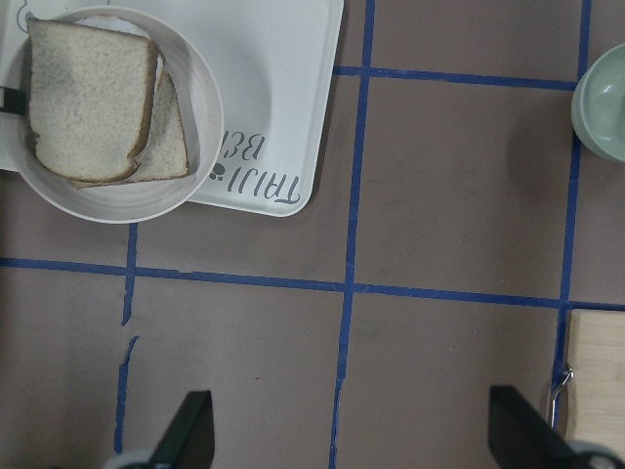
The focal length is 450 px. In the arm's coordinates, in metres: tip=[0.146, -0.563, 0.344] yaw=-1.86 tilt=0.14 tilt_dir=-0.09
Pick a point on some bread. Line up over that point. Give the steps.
Bread: pixel (94, 75)
Where the gripper would land: (335, 298)
Error right in the image ≈ -0.215 m
Error up in the image ≈ 0.215 m
Image right, in the arm's axes = (cos(yaw), sin(yaw)) = (cos(-1.86), sin(-1.86)) = (-0.285, -0.958)
Image up, in the arm's axes = (-sin(yaw), cos(yaw)) = (0.958, -0.285)
Move = error right × image right + error up × image up = -0.215 × (-0.285, -0.958) + 0.215 × (0.958, -0.285) = (0.267, 0.145) m
New position = tip + move = (0.146, -0.563) + (0.267, 0.145) = (0.413, -0.418) m
Distance to move = √(0.267² + 0.145²) = 0.304 m
Already lined up (within 0.02 m)? 0.304 ≥ 0.02, so no
